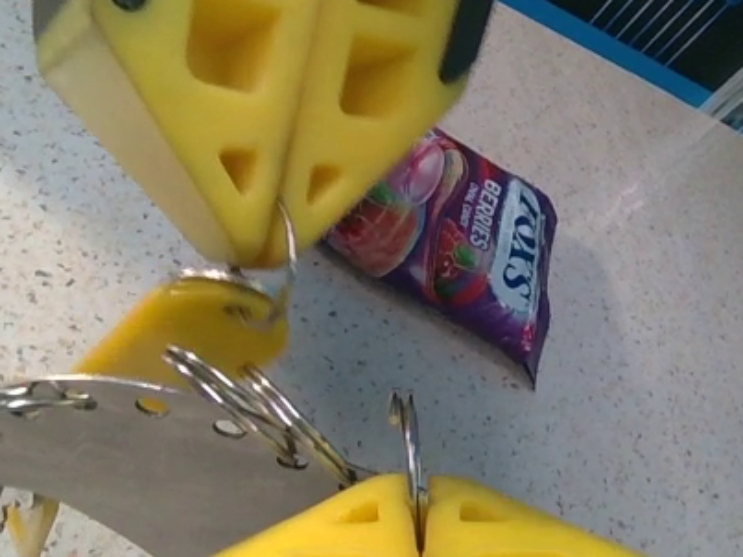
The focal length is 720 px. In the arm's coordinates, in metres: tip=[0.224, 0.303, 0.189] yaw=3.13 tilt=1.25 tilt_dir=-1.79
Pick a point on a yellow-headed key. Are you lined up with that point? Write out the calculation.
Yellow-headed key: pixel (179, 332)
Where the gripper would land, going straight down: below the image
Error right in the image ≈ -0.034 m
Error up in the image ≈ 0.021 m
Image right, in the arm's axes = (cos(yaw), sin(yaw)) = (cos(3.13), sin(3.13)) = (-1.000, 0.012)
Image up, in the arm's axes = (-sin(yaw), cos(yaw)) = (-0.012, -1.000)
Move = error right · image right + error up · image up = -0.034 · (-1.000, 0.012) + 0.021 · (-0.012, -1.000) = (0.034, -0.021) m
Target = tip + move = (0.224, 0.303) + (0.034, -0.021) = (0.258, 0.282) m
Distance to move = √(0.034² + (-0.021)²) = 0.040 m
Lined up (within 0.02 m)? 0.040 ≥ 0.02, so no
